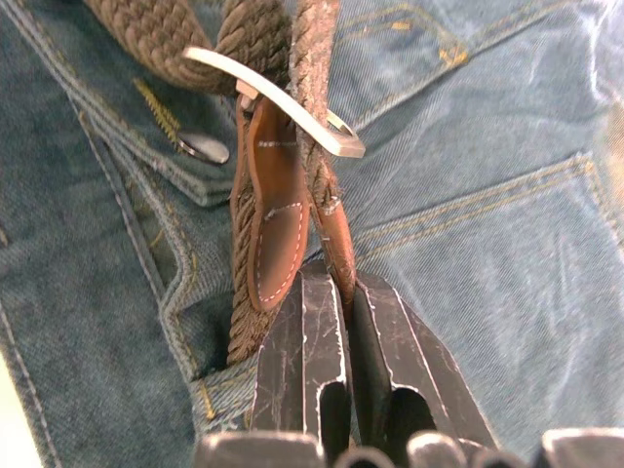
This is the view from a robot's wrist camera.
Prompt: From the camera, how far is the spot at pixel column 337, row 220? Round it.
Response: 8 cm

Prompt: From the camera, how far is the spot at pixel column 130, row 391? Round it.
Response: 12 cm

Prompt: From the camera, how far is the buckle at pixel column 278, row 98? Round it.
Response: 8 cm

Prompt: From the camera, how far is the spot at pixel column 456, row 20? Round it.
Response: 22 cm

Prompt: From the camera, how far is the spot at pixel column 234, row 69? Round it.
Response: 9 cm

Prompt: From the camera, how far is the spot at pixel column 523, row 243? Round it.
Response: 20 cm

